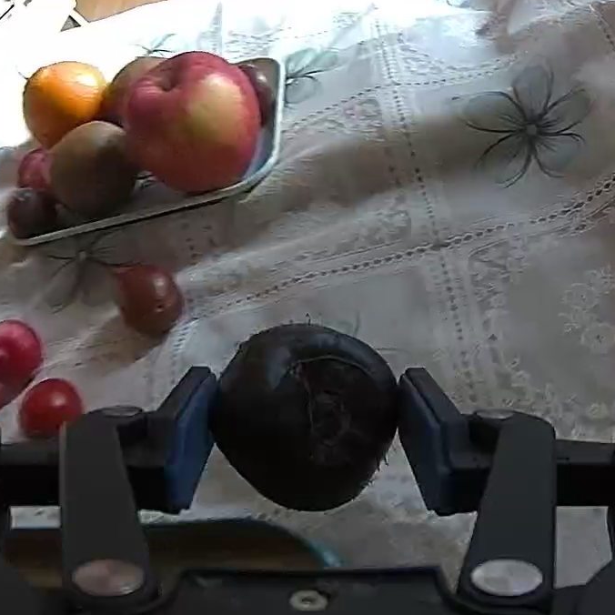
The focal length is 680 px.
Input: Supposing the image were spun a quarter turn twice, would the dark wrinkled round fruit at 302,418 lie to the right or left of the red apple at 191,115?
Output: left
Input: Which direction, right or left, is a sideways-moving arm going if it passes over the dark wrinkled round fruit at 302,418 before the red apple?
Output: left
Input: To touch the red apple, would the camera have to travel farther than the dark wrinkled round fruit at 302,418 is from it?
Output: yes
